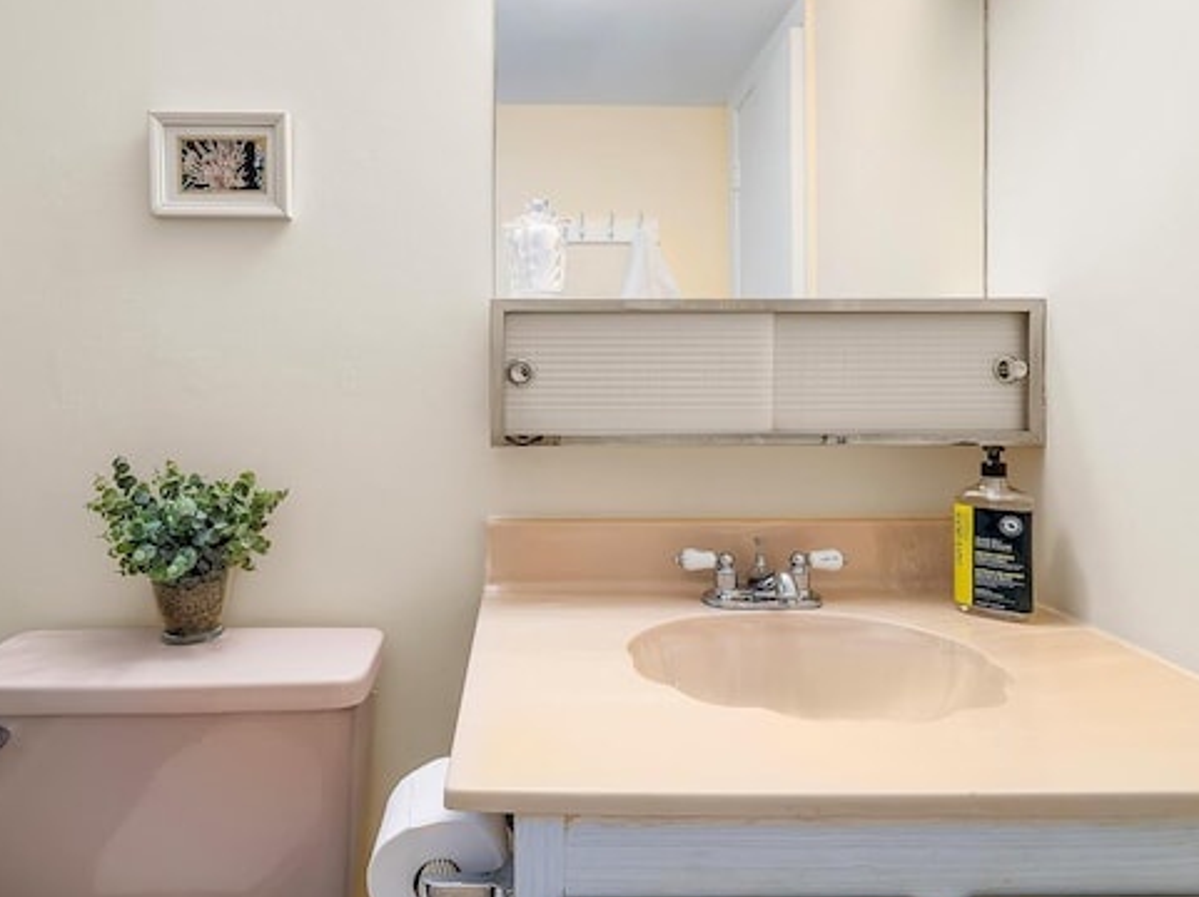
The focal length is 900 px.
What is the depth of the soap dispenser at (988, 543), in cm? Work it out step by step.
Endpoints: (994, 445), (994, 615)
Physical span ~ 19.7 cm
Span in the image = 615 - 445 = 170 px
Depth = focal length * physical span / span in the image = 900 * 19.7 / 170 = 104.3 cm
